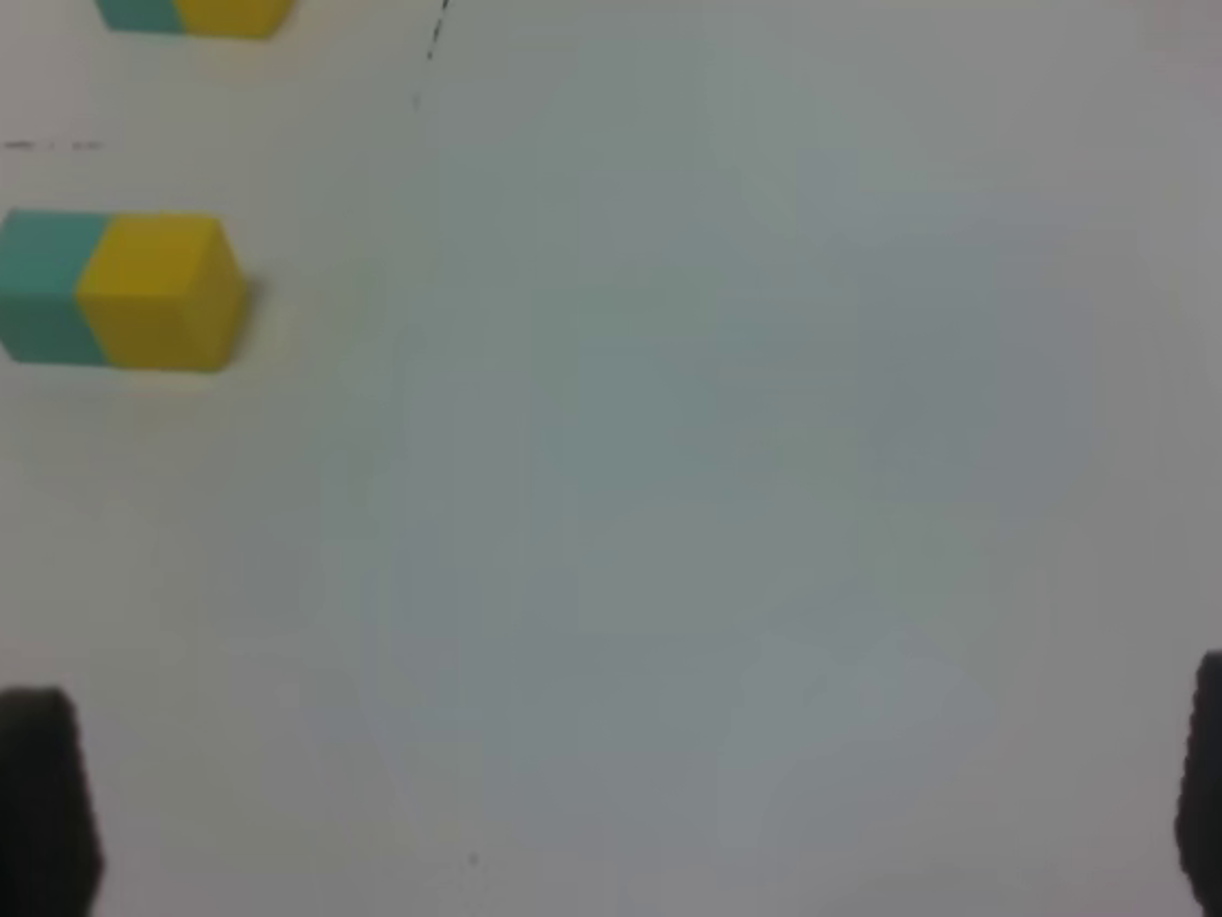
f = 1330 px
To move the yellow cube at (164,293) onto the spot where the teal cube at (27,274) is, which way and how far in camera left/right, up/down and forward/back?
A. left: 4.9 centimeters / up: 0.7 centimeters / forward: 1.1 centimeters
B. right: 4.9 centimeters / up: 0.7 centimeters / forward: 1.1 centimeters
A. left: 4.9 centimeters / up: 0.7 centimeters / forward: 1.1 centimeters
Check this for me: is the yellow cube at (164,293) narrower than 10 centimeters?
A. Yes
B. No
A. Yes
